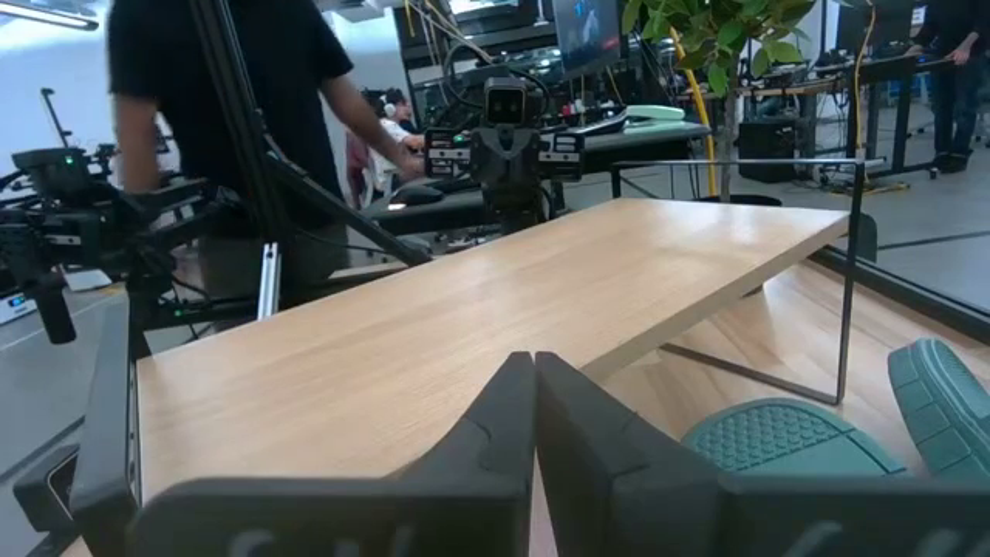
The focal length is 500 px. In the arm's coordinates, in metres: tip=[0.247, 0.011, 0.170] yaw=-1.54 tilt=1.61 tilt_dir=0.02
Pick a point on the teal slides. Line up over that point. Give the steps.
Teal slides: pixel (789, 441)
Spot straight below the gripper: (565, 530)
Offset right in the image ≈ 0.114 m
Offset up in the image ≈ 0.106 m
Image right, in the arm's axes = (cos(yaw), sin(yaw)) = (cos(-1.54), sin(-1.54)) = (0.031, -1.000)
Image up, in the arm's axes = (-sin(yaw), cos(yaw)) = (1.000, 0.031)
Move = offset right * image right + offset up * image up = 0.114 * (0.031, -1.000) + 0.106 * (1.000, 0.031) = (0.110, -0.111) m
Goal = tip + move = (0.247, 0.011) + (0.110, -0.111) = (0.357, -0.100) m
Length of the move = sqrt(0.110^2 + (-0.111)^2) = 0.156 m
Lined up before the move (within 0.02 m)? 0.156 >= 0.02, so no
